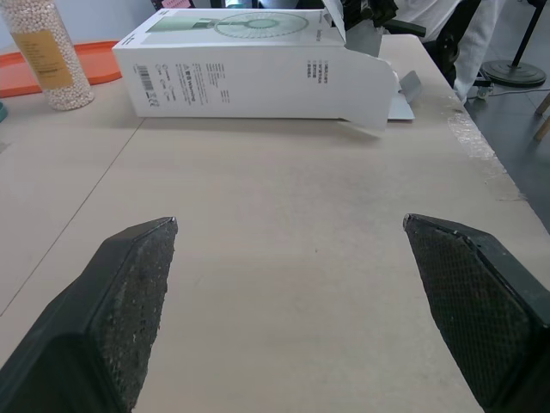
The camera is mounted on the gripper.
**Question:** Find the box and give the pixel. Not visible? Then just say "None".
**Answer:** (233, 65)

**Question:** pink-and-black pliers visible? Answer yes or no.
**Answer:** no

